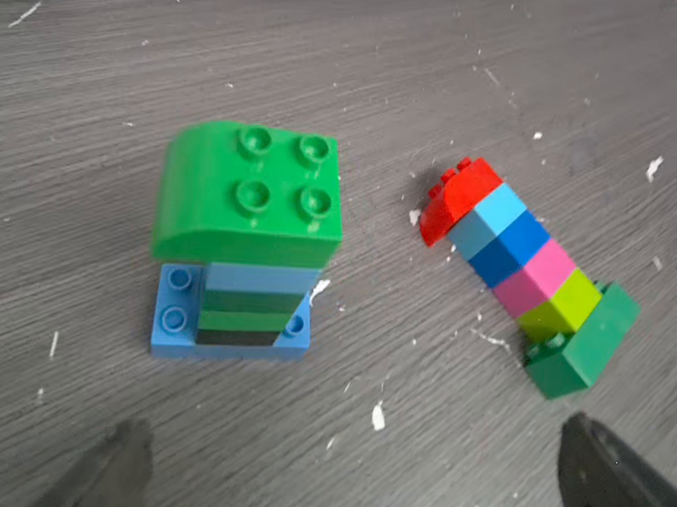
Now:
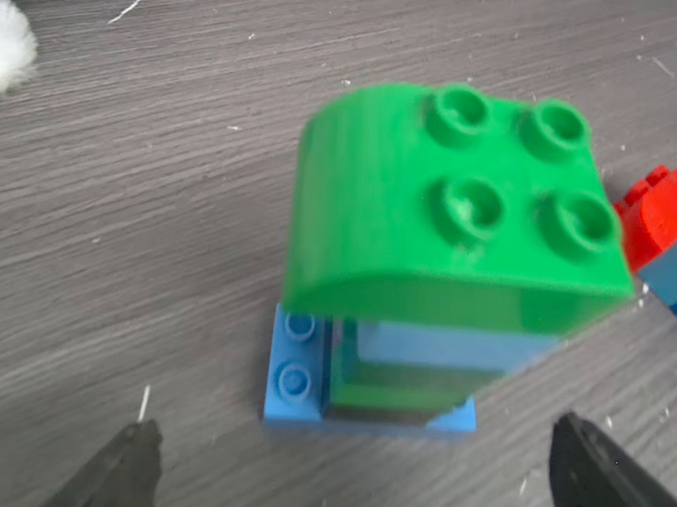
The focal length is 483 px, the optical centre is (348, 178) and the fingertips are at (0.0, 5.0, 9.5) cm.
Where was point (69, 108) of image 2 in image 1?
out of view
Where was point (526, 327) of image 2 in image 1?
[295, 263]
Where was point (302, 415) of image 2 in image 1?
[181, 343]
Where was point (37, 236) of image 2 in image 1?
out of view
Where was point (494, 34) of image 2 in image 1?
[358, 45]
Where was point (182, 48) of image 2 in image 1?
[80, 52]
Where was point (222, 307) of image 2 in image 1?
[119, 269]
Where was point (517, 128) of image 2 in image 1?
[291, 149]
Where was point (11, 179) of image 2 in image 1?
out of view
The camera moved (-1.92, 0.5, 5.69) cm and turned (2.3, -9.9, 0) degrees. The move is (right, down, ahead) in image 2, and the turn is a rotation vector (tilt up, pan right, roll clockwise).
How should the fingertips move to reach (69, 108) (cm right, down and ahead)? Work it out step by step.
Same point in image 1: out of view, so can't triangulate
Estimated depth ~ 19.9 cm
Right of the camera ~ -11.6 cm
Down from the camera ~ -2.7 cm
From the fingertips = (right, down, depth) - fingertips = (-11.6, -2.7, 19.9) - (0.0, 5.0, 9.5) = (-11.6, -7.7, 10.4) cm
If I closed now, would that point be between the fingertips? no
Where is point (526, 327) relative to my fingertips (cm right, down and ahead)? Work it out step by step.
Same point in image 1: (295, 263)
Lens distortion: small
With the camera's turn undone = (295, 263) rotated by (-2.3, 9.9, 0) degrees = (379, 283)
Shift in x = 379 - 526 = -147 px
Pixels from centre = 379 - 348 = 31 px
Depth = (focal length * move right - pixels from centre * move ahead) / shift = (483 * (-1.92) - 31 * 5.69) / (-147) = (-927.36 - 176.39) / (-147) = -1103.75 / (-147) = 7.5 cm
Right of the camera = (x - centre x) * depth / focal length = (526 - 348) * 7.5 / 483 = 2.8 cm
Down from the camera = (y - centre y) * depth / focal length = (327 - 178) * 7.5 / 483 = 2.3 cm
From the fingertips = (right, down, depth) - fingertips = (2.8, 2.3, 7.5) - (0.0, 5.0, 9.5) = (2.8, -2.7, -2.0) cm
If I closed now, would that point be between the fingertips? no
